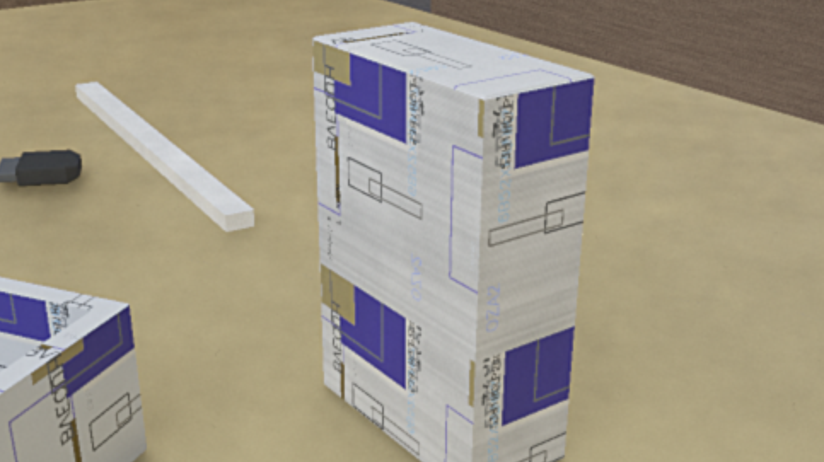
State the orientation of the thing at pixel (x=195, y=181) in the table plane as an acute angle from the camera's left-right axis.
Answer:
About 59°.
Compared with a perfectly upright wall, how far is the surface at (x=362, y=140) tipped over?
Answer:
About 0°.
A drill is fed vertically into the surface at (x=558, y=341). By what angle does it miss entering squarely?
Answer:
About 90°.
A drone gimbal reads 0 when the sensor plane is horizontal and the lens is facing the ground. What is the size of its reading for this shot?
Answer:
About 67°.
